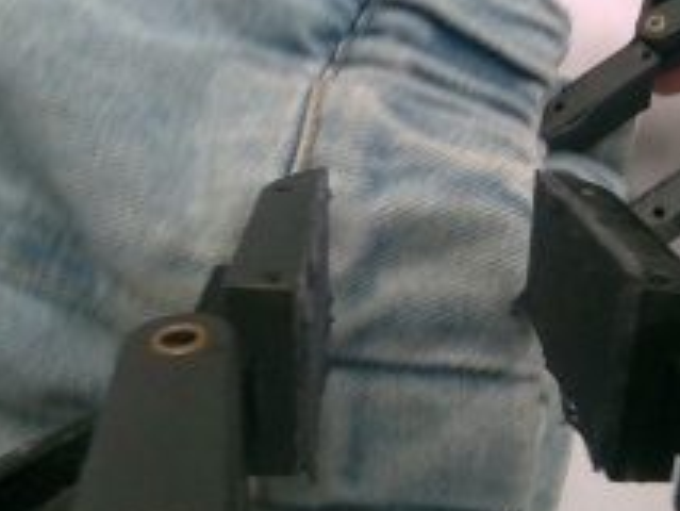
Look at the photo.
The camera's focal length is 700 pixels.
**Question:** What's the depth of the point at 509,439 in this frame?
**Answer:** 13.0 cm

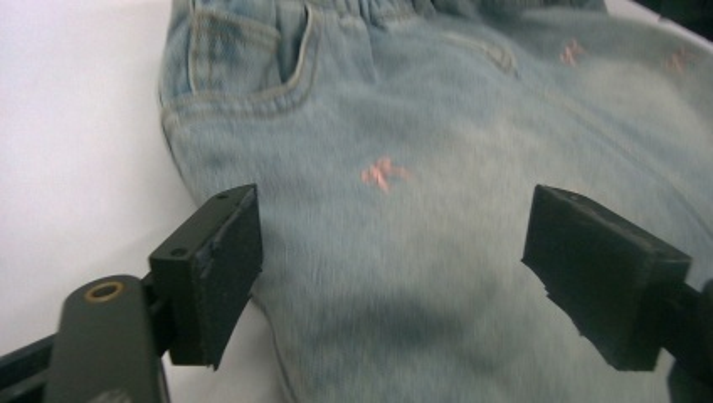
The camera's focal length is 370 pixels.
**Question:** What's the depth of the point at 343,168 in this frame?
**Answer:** 14.8 cm

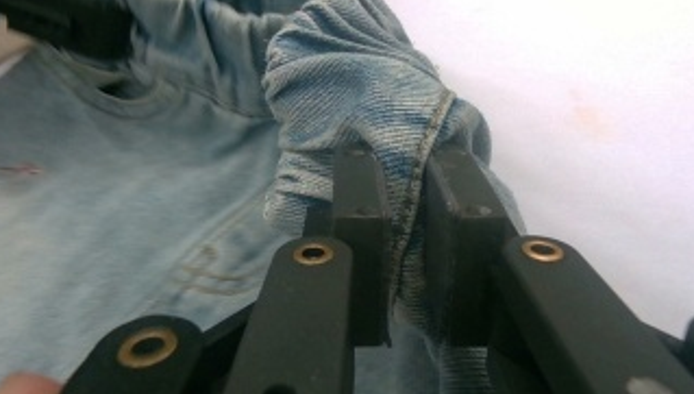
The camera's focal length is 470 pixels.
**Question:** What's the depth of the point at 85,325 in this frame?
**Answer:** 18.8 cm

